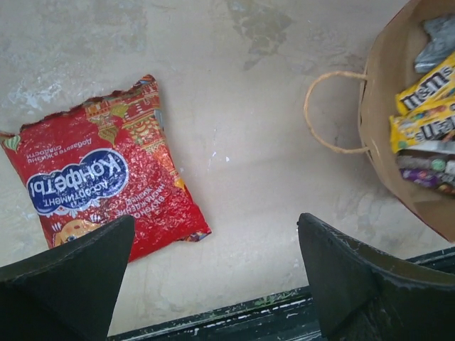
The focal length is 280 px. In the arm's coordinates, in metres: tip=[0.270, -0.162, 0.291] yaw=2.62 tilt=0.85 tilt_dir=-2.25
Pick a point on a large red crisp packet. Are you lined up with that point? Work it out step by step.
Large red crisp packet: at (100, 187)
Where the gripper would land if lowered vertically: (190, 190)
Offset right in the picture ≈ -0.113 m
Offset up in the picture ≈ 0.008 m
Picture right, in the arm's axes = (cos(yaw), sin(yaw)) = (cos(2.62), sin(2.62)) = (-0.867, 0.498)
Picture up, in the arm's axes = (-sin(yaw), cos(yaw)) = (-0.498, -0.867)
Move = offset right × picture right + offset up × picture up = -0.113 × (-0.867, 0.498) + 0.008 × (-0.498, -0.867) = (0.094, -0.063) m
Target = tip + move = (0.270, -0.162) + (0.094, -0.063) = (0.364, -0.225) m
Distance to move = √(0.094² + (-0.063)²) = 0.113 m
Lined up (within 0.02 m)? 0.113 ≥ 0.02, so no
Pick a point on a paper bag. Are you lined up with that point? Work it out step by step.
Paper bag: at (377, 93)
Where the gripper would land if lowered vertically: (190, 190)
Offset right in the picture ≈ 0.208 m
Offset up in the picture ≈ 0.121 m
Picture right, in the arm's axes = (cos(yaw), sin(yaw)) = (cos(2.62), sin(2.62)) = (-0.867, 0.498)
Picture up, in the arm's axes = (-sin(yaw), cos(yaw)) = (-0.498, -0.867)
Move = offset right × picture right + offset up × picture up = 0.208 × (-0.867, 0.498) + 0.121 × (-0.498, -0.867) = (-0.241, -0.001) m
Target = tip + move = (0.270, -0.162) + (-0.241, -0.001) = (0.029, -0.163) m
Distance to move = √((-0.241)² + (-0.001)²) = 0.241 m
Lined up (within 0.02 m)? 0.241 ≥ 0.02, so no
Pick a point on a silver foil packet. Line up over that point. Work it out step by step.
Silver foil packet: at (437, 39)
Where the gripper would land if lowered vertically: (190, 190)
Offset right in the picture ≈ 0.303 m
Offset up in the picture ≈ 0.199 m
Picture right, in the arm's axes = (cos(yaw), sin(yaw)) = (cos(2.62), sin(2.62)) = (-0.867, 0.498)
Picture up, in the arm's axes = (-sin(yaw), cos(yaw)) = (-0.498, -0.867)
Move = offset right × picture right + offset up × picture up = 0.303 × (-0.867, 0.498) + 0.199 × (-0.498, -0.867) = (-0.362, -0.022) m
Target = tip + move = (0.270, -0.162) + (-0.362, -0.022) = (-0.092, -0.184) m
Distance to move = √((-0.362)² + (-0.022)²) = 0.363 m
Lined up before the move (within 0.02 m)? 0.363 ≥ 0.02, so no
